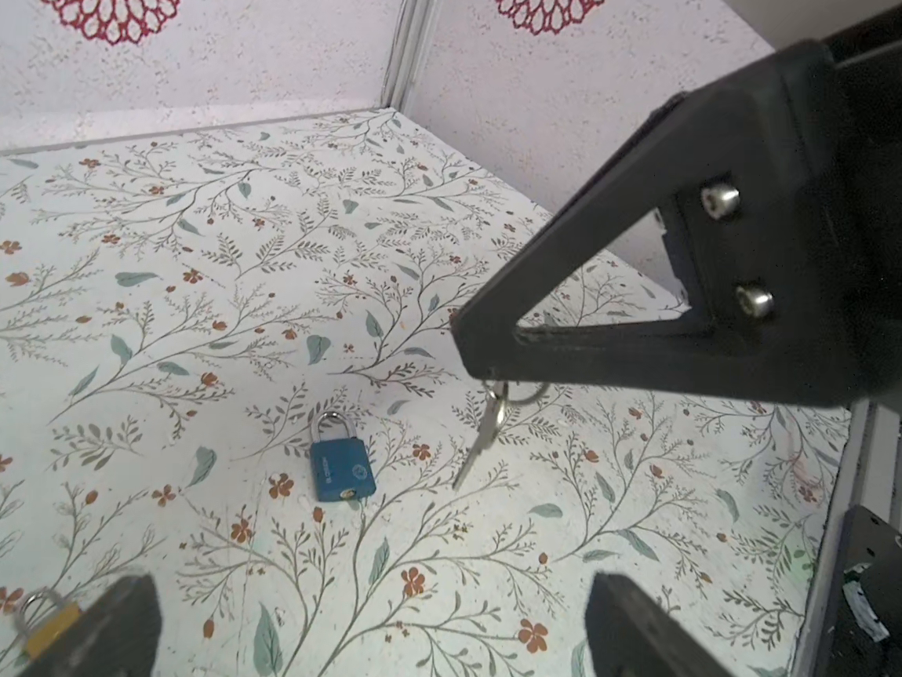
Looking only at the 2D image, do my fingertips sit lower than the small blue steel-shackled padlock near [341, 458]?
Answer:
yes
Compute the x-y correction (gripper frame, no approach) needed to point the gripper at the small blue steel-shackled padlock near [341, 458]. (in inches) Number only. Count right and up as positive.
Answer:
-0.7, -5.9
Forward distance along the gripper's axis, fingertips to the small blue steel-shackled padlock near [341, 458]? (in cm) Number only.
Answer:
20.3
